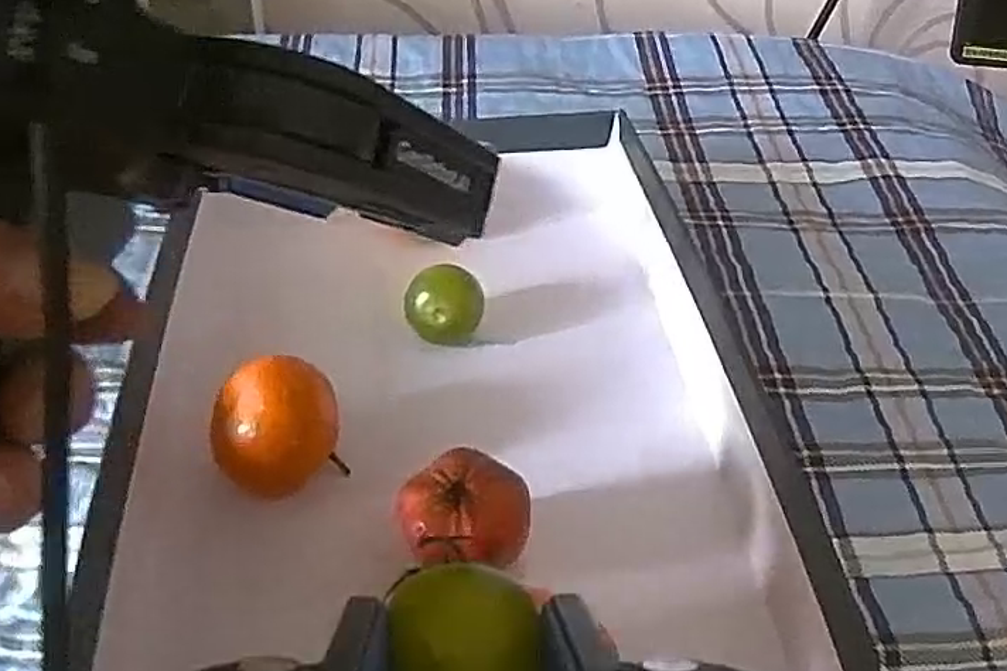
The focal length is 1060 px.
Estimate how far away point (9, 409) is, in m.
0.175
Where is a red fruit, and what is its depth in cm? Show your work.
Location: (467, 507)
Opposite edges: (396, 504), (531, 509)
Span in pixels = √((531 − 396)² + (509 − 504)²) = 135 px
Physical span ≈ 3.3 cm
Distance = focal length × physical span / span in pixels = 1060 × 3.3 / 135 = 25.9 cm
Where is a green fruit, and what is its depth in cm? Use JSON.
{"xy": [467, 629], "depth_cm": 13.0}
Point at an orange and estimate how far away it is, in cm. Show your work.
Location: (279, 405)
Opposite edges: (274, 356), (274, 497)
Span in pixels = 497 − 356 = 141 px
Physical span ≈ 4.0 cm
Distance = focal length × physical span / span in pixels = 1060 × 4.0 / 141 = 30.1 cm
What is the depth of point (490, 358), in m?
0.352
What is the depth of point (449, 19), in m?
0.678
